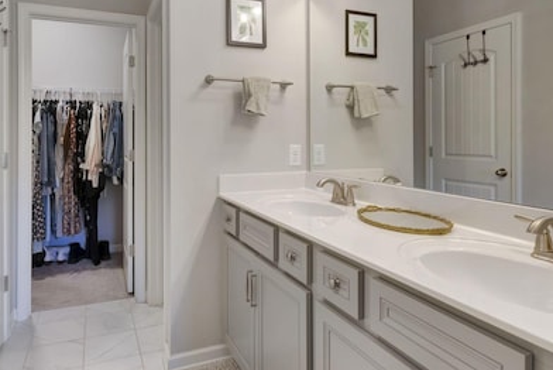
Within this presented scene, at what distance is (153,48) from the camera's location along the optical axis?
97.8 inches

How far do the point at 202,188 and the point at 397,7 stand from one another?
1276mm

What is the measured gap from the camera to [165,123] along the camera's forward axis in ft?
6.43

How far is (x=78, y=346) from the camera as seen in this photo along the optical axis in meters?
2.18

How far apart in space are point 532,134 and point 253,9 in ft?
4.68

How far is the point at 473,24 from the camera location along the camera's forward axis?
1341 mm

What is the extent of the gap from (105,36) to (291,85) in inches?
100

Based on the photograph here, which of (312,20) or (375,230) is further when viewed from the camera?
(312,20)

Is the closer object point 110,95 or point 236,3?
point 236,3

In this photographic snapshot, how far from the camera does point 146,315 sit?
2574 mm

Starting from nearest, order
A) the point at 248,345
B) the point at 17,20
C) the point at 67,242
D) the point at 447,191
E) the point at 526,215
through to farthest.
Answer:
the point at 526,215, the point at 447,191, the point at 248,345, the point at 17,20, the point at 67,242

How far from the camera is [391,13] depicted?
1701 mm

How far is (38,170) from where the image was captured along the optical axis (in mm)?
3198

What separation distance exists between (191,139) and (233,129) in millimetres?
241

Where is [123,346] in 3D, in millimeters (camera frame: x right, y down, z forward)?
(-897, 921, 2208)

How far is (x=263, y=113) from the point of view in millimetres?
1957

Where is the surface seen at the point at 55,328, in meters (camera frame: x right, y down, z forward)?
(-1.41, 0.90, 2.36)

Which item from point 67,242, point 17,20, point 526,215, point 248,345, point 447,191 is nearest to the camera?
point 526,215

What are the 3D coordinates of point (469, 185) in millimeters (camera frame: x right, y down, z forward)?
(678, -9, 1432)

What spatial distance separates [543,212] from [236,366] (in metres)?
1.59

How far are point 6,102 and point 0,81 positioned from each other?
0.52ft

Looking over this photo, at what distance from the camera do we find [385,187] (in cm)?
181
